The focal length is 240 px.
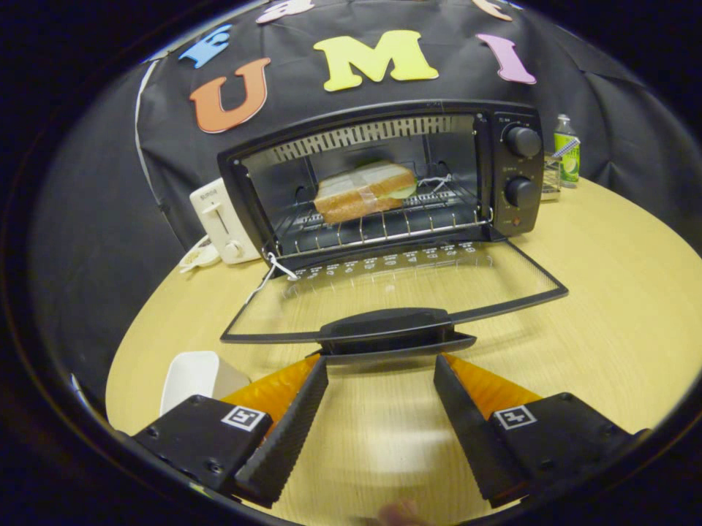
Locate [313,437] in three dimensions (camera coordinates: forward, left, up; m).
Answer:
(0.126, 0.033, -0.142)

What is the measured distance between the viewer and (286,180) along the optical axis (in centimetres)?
31.9

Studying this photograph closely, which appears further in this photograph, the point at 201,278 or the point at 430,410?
the point at 201,278

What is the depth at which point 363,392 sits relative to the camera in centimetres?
15.2

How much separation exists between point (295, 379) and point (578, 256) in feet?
1.063

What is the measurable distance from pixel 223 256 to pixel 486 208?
1.372 feet

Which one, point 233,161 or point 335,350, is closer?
point 335,350

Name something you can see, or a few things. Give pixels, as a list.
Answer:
- table (626, 321)
- wire rack (385, 223)

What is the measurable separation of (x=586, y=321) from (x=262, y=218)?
34.2 cm

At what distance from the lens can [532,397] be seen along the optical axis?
0.223 feet

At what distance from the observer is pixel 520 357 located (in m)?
0.131

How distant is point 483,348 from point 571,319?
92 millimetres

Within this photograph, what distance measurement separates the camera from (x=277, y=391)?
0.101 m

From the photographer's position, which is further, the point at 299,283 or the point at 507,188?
the point at 299,283

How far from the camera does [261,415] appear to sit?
0.069 m

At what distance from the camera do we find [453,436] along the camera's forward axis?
10.0cm

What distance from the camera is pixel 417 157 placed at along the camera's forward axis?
14.62 inches

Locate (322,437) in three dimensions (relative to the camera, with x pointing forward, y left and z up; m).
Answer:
(0.126, 0.027, -0.140)
